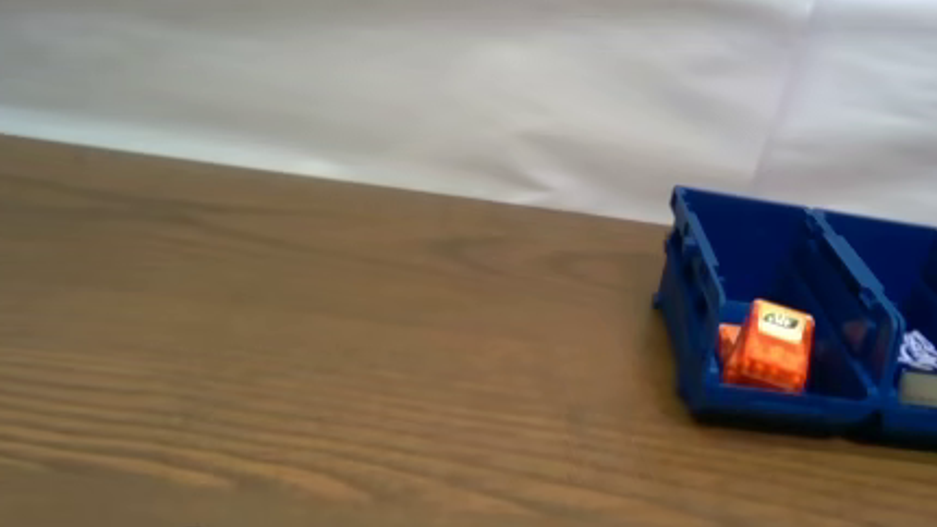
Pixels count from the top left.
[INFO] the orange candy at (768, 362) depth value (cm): 39
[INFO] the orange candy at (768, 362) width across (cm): 4
